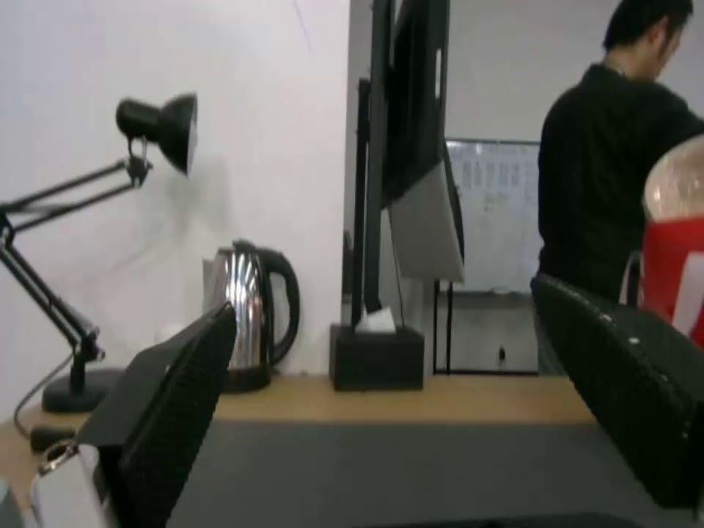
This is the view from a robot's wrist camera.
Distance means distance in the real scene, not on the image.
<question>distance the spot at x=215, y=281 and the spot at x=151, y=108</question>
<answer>~26.3 centimeters.</answer>
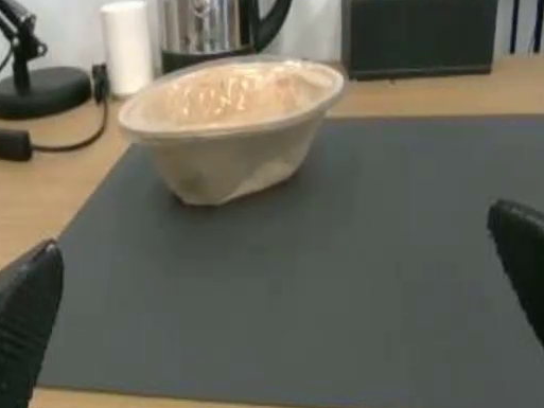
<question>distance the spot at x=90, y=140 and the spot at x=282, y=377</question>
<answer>~40.2 centimeters.</answer>
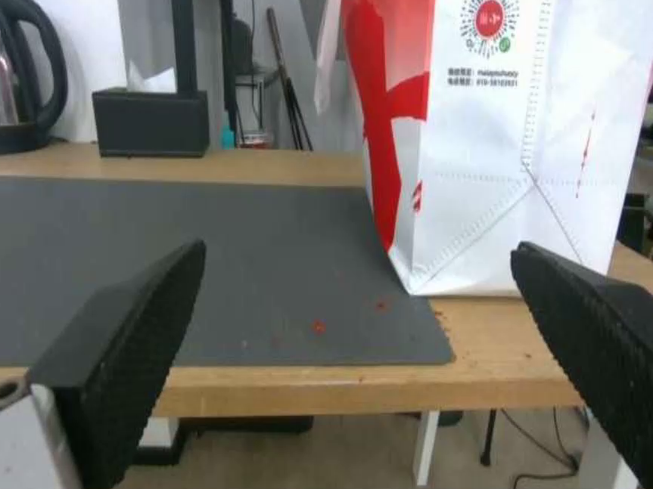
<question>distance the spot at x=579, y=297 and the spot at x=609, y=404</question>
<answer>~2.0 centimeters.</answer>
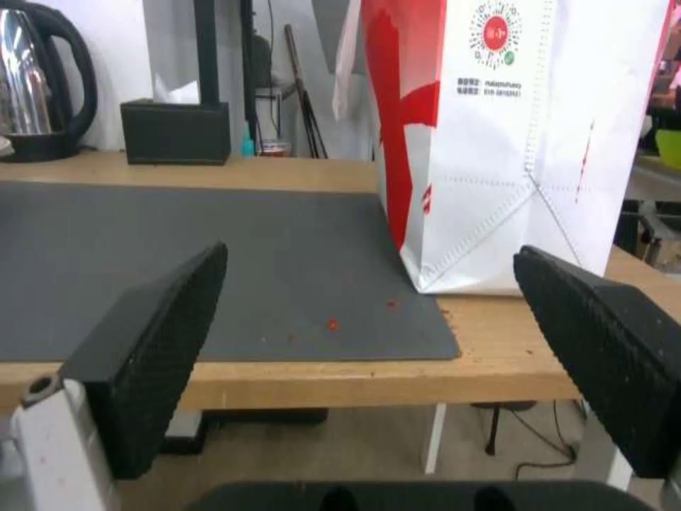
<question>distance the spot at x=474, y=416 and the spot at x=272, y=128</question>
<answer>~147.3 centimeters.</answer>
